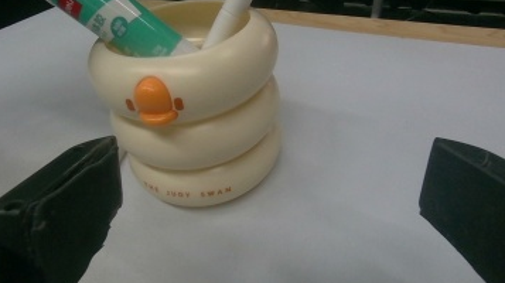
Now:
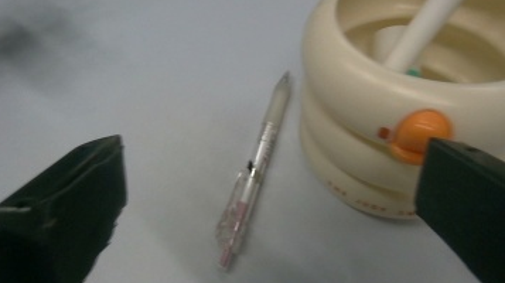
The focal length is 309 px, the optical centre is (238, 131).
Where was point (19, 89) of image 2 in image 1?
out of view
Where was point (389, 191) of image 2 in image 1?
[181, 172]
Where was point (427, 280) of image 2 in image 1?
[234, 253]
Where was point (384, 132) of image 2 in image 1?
[130, 103]
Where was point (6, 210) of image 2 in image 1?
on the gripper
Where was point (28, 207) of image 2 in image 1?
on the gripper
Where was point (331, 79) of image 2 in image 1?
[96, 74]
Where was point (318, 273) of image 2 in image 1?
[138, 268]
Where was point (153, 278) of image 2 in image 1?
out of view
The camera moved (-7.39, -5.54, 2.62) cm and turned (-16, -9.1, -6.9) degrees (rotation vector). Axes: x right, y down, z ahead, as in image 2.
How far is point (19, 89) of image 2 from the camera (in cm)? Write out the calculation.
Match in image 1: out of view, so can't triangulate
Depth ≈ 28.3 cm
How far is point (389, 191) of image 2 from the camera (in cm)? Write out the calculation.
Match in image 1: (181, 172)
Lens distortion: small
With the camera's turn undone = (181, 172) rotated by (16, 9.1, 6.9) degrees = (232, 81)
Parallax in x = 232 - 389 = -157 px
Pixels from centre = 232 - 238 = -6 px
Depth = (focal length × move right - pixels from centre × move ahead) / parallax = (309 × (-7.39) - (-6) × 2.62) / (-157) = (-2283.51 - (-15.72)) / (-157) = -2267.79 / (-157) = 14.4 cm
